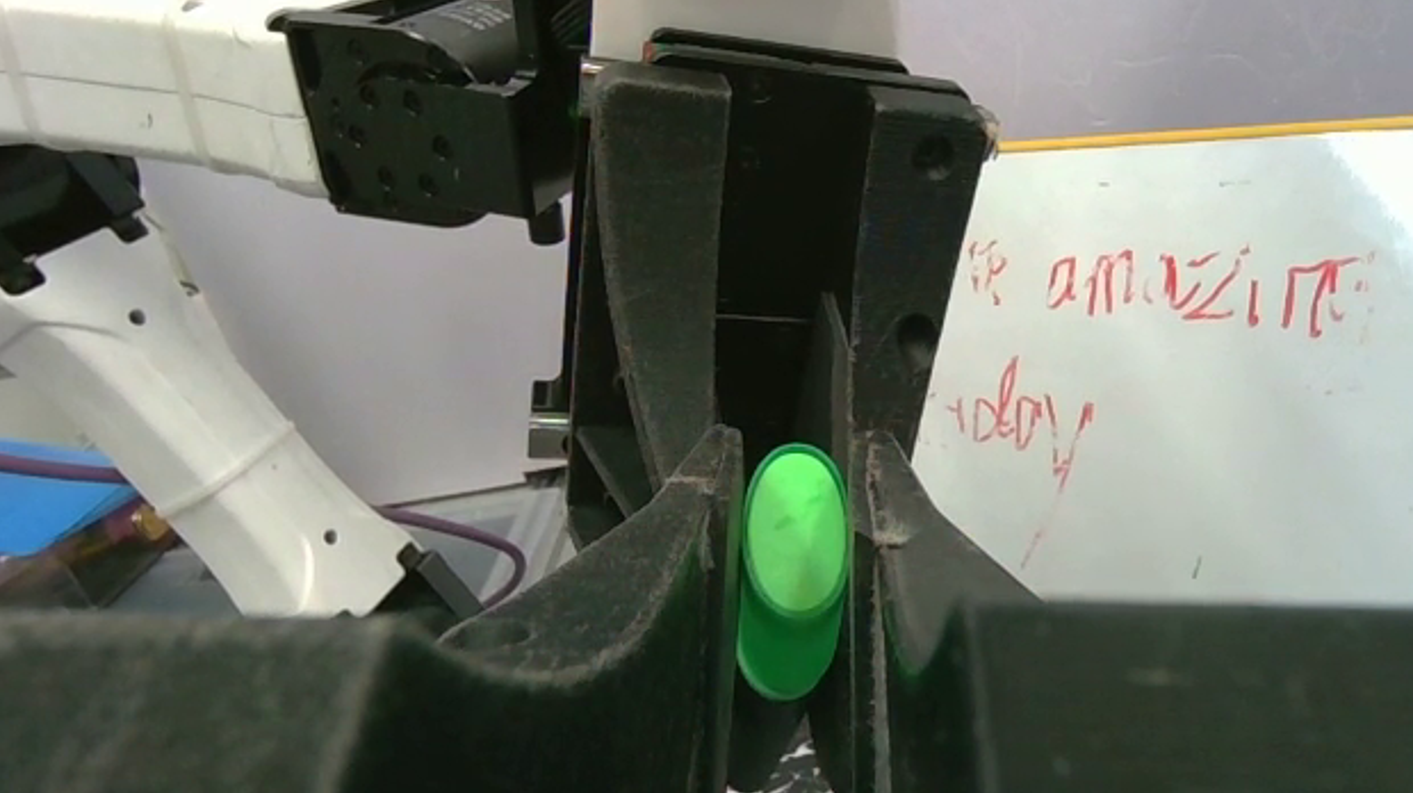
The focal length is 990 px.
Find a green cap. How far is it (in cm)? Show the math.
Position in the image: (796, 493)
Opposite edges: (789, 701), (799, 446)
Apparent size = sqrt((799 - 789)^2 + (701 - 446)^2) = 255 px
Actual size: about 3.4 cm
Distance = focal length * actual size / apparent size = 990 * 3.4 / 255 = 13.2 cm
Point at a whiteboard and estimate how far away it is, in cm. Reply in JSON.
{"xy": [1186, 447], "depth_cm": 47.8}
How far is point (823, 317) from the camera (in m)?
0.180
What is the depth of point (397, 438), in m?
0.785
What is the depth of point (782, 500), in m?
0.134
